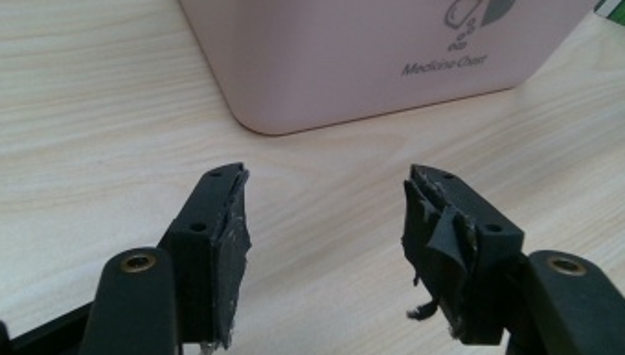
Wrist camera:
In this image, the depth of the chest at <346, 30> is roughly 0.156 metres.
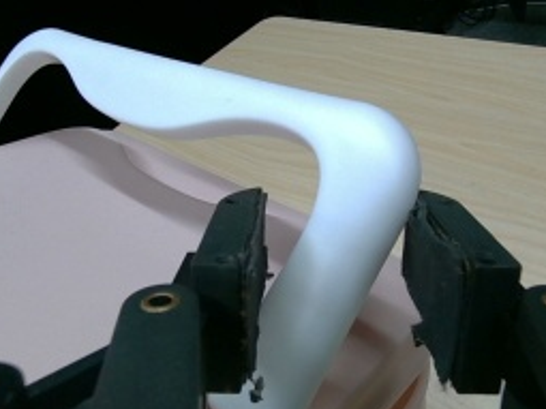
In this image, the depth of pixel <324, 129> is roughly 0.092 metres.
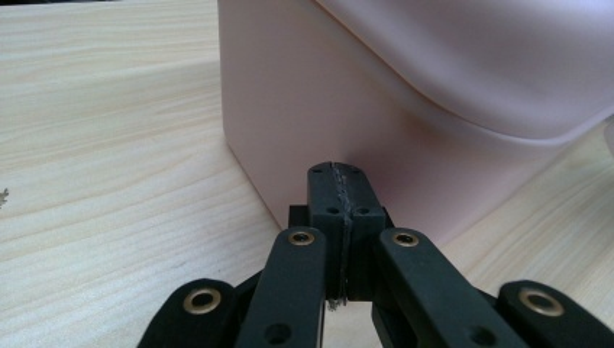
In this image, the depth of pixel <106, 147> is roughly 0.199 metres.
